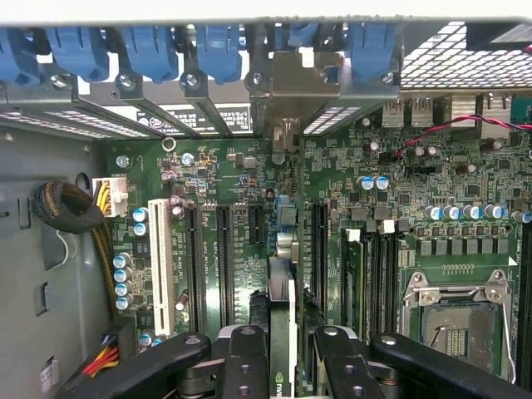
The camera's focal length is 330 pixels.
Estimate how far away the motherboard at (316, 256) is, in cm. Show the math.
Real size ≈ 27.1 cm
Opposite edges: (116, 269), (522, 243)
Apparent size = √((522 - 116)² + (269 - 243)²) = 407 px
Distance from the camera = focal length × real size / apparent size = 330 × 27.1 / 407 = 22.0 cm
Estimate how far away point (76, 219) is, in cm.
15.7
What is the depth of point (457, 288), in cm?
22.0
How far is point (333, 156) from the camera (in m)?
0.21
